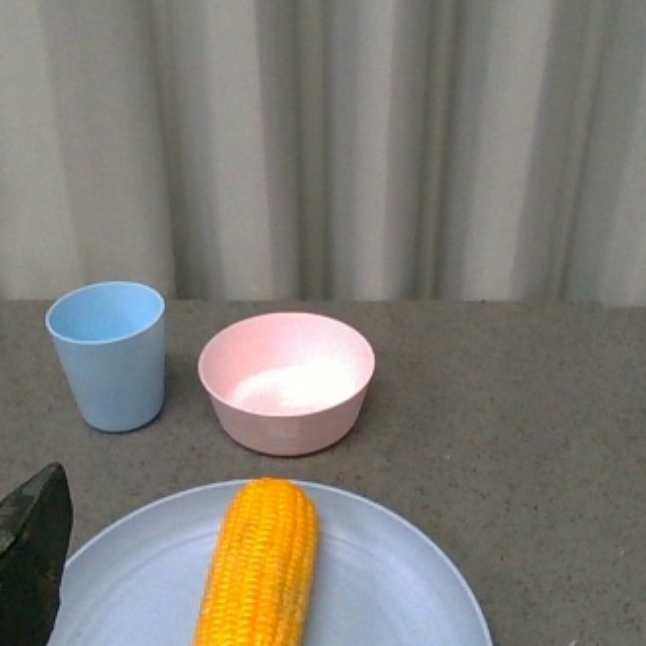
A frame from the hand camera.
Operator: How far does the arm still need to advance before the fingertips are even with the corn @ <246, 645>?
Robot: 14.8 cm
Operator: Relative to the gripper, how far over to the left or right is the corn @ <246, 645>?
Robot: 3.9 cm left
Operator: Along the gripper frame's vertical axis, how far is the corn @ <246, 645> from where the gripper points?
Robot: 23.1 cm down
